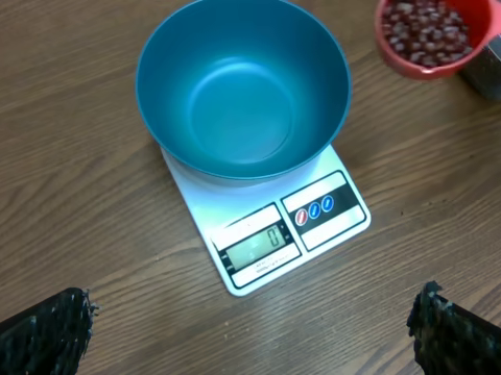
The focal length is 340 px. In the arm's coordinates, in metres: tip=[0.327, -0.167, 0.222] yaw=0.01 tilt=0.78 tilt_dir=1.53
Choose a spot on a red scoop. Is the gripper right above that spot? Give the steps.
Red scoop: at (492, 19)
Where the gripper would land: (240, 304)
Offset right in the picture: about 0.141 m
Offset up in the picture: about 0.159 m
Picture right, in the arm's axes = (cos(yaw), sin(yaw)) = (cos(0.01), sin(0.01)) = (1.000, 0.010)
Picture up, in the arm's axes = (-sin(yaw), cos(yaw)) = (-0.010, 1.000)
Move = offset right * picture right + offset up * picture up = 0.141 * (1.000, 0.010) + 0.159 * (-0.010, 1.000) = (0.139, 0.160) m
Goal = tip + move = (0.327, -0.167) + (0.139, 0.160) = (0.466, -0.007) m
Length of the move = sqrt(0.139^2 + 0.160^2) = 0.212 m
Lined up (within 0.02 m)? 0.212 >= 0.02, so no
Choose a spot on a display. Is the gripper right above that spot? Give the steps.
Display: at (265, 243)
Where the gripper would land: (240, 304)
Offset right in the picture: about 0.023 m
Offset up in the picture: about 0.054 m
Picture right, in the arm's axes = (cos(yaw), sin(yaw)) = (cos(0.01), sin(0.01)) = (1.000, 0.010)
Picture up, in the arm's axes = (-sin(yaw), cos(yaw)) = (-0.010, 1.000)
Move = offset right * picture right + offset up * picture up = 0.023 * (1.000, 0.010) + 0.054 * (-0.010, 1.000) = (0.022, 0.054) m
Goal = tip + move = (0.327, -0.167) + (0.022, 0.054) = (0.349, -0.113) m
Length of the move = sqrt(0.022^2 + 0.054^2) = 0.058 m
Lined up (within 0.02 m)? 0.058 >= 0.02, so no
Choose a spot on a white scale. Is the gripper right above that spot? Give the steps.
White scale: at (273, 222)
Where the gripper would land: (240, 304)
Offset right in the picture: about 0.030 m
Offset up in the picture: about 0.073 m
Picture right, in the arm's axes = (cos(yaw), sin(yaw)) = (cos(0.01), sin(0.01)) = (1.000, 0.010)
Picture up, in the arm's axes = (-sin(yaw), cos(yaw)) = (-0.010, 1.000)
Move = offset right * picture right + offset up * picture up = 0.030 * (1.000, 0.010) + 0.073 * (-0.010, 1.000) = (0.029, 0.073) m
Goal = tip + move = (0.327, -0.167) + (0.029, 0.073) = (0.356, -0.094) m
Length of the move = sqrt(0.029^2 + 0.073^2) = 0.079 m
Lined up (within 0.02 m)? 0.079 >= 0.02, so no
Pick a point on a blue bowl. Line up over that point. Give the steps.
Blue bowl: at (244, 88)
Where the gripper would land: (240, 304)
Offset right in the picture: about -0.001 m
Offset up in the picture: about 0.201 m
Picture right, in the arm's axes = (cos(yaw), sin(yaw)) = (cos(0.01), sin(0.01)) = (1.000, 0.010)
Picture up, in the arm's axes = (-sin(yaw), cos(yaw)) = (-0.010, 1.000)
Move = offset right * picture right + offset up * picture up = -0.001 * (1.000, 0.010) + 0.201 * (-0.010, 1.000) = (-0.003, 0.201) m
Goal = tip + move = (0.327, -0.167) + (-0.003, 0.201) = (0.324, 0.034) m
Length of the move = sqrt((-0.003)^2 + 0.201^2) = 0.201 m
Lined up before moving (within 0.02 m)? 0.201 >= 0.02, so no
